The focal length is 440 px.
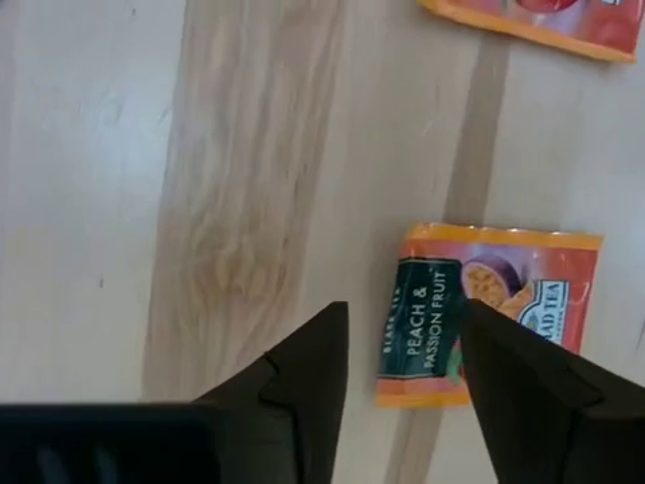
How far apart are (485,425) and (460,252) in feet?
0.229

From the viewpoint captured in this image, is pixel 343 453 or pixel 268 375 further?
pixel 343 453

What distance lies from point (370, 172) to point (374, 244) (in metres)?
0.024

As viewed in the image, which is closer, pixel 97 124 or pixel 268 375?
pixel 268 375

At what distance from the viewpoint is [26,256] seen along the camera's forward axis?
0.465 ft

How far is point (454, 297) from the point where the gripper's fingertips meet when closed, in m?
0.047

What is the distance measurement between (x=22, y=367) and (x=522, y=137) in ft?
0.588

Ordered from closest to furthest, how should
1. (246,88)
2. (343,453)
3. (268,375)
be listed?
(268,375)
(246,88)
(343,453)

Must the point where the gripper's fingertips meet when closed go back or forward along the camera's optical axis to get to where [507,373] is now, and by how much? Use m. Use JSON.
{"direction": "back", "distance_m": 0.033}

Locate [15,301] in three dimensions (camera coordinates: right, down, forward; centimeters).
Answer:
(-9.4, 1.9, 14.4)

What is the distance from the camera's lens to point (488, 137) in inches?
5.54

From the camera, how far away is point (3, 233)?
0.140 meters

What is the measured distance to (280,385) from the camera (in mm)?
66

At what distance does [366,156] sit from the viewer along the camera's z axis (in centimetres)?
14.0

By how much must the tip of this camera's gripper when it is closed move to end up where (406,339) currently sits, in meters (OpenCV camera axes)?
(0.008, 0.014, 0.041)

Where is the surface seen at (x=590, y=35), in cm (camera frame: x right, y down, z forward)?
(8.7, -6.7, 13.3)

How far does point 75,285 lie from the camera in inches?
5.67

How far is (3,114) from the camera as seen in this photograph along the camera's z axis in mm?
134

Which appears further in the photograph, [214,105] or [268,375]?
[214,105]

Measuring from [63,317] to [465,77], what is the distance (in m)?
0.149

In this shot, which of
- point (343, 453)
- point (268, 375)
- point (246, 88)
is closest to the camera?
point (268, 375)

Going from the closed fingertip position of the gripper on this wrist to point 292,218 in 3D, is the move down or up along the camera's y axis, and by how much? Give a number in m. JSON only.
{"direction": "up", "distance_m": 0.028}

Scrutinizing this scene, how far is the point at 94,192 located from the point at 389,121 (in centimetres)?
9.3

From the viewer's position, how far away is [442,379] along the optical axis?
0.153 m

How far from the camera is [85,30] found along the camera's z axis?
13.1cm

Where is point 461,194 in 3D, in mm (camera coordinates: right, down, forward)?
(47, -16, 144)
